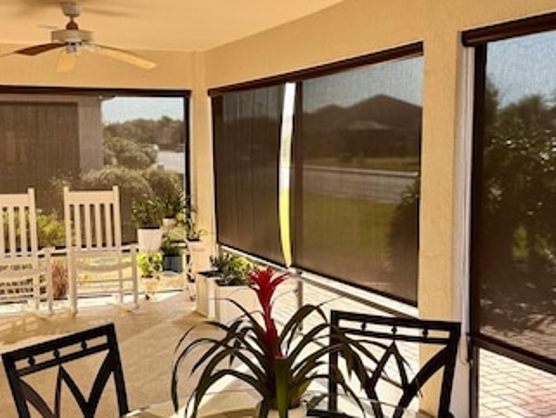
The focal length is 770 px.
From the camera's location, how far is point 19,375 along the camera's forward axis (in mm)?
2478

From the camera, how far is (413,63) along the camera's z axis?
426 cm

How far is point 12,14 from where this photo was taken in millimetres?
5000

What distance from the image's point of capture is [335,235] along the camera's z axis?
523 cm

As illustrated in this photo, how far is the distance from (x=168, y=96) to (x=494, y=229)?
14.4 ft

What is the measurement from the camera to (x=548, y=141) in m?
3.44

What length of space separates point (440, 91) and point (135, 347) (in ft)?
10.2

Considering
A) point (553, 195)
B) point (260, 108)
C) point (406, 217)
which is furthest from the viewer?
point (260, 108)

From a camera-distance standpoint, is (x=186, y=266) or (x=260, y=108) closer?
(x=260, y=108)

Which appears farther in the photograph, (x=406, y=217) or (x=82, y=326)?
(x=82, y=326)

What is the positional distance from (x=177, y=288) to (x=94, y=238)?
111 cm

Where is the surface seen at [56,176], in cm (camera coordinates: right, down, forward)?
(-208, -31, 714)

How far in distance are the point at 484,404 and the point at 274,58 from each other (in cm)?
294

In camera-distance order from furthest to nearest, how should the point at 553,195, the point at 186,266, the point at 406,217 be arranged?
the point at 186,266, the point at 406,217, the point at 553,195

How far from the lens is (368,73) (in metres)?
4.74

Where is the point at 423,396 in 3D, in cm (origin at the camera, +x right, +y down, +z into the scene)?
(80, 103, 426)

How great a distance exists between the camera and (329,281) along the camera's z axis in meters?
5.32

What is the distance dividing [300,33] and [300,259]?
1638mm

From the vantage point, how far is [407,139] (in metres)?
4.37

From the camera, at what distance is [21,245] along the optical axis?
6.64m

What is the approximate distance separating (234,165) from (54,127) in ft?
5.83

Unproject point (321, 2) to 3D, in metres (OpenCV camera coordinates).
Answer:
(0.27, -1.27, 4.79)

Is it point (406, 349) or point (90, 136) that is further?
point (90, 136)
